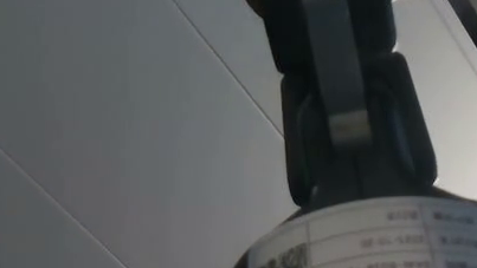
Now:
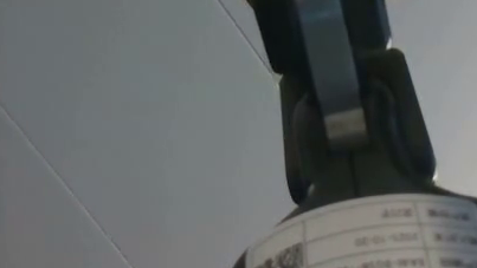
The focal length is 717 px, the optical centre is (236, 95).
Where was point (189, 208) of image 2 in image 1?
[63, 93]
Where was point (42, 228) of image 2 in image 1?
out of view
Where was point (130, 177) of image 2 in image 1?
out of view
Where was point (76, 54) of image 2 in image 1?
out of view
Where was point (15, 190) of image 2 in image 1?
out of view
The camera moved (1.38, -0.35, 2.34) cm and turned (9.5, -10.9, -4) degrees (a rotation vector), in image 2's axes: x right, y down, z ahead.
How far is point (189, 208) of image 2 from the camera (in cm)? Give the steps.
Same point in image 1: (63, 93)
Lens distortion: small
Without the rotation = (63, 93) rotated by (-9.5, 10.9, 4) degrees = (198, 204)
Disparity in x = 198 - 189 = 9 px, too small to triangulate
Estimated depth: about 117.3 cm
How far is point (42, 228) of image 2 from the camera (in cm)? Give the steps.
Same point in image 1: out of view, so can't triangulate
Estimated depth: about 117.9 cm
